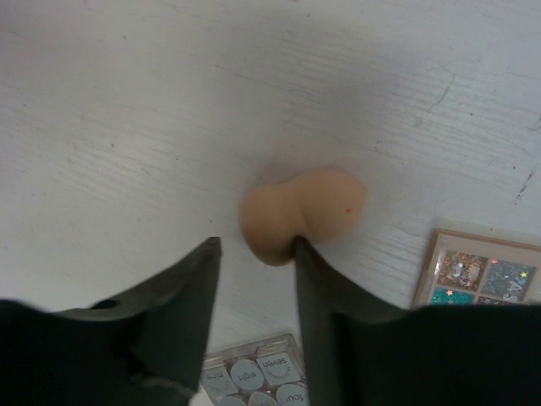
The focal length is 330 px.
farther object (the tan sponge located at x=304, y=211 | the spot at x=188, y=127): the spot at x=188, y=127
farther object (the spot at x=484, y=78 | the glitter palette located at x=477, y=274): the glitter palette located at x=477, y=274
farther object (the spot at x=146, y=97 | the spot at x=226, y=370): the spot at x=226, y=370
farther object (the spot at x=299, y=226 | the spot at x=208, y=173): the spot at x=208, y=173
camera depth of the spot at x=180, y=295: 0.083 metres
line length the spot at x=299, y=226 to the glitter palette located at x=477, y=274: 0.087 metres
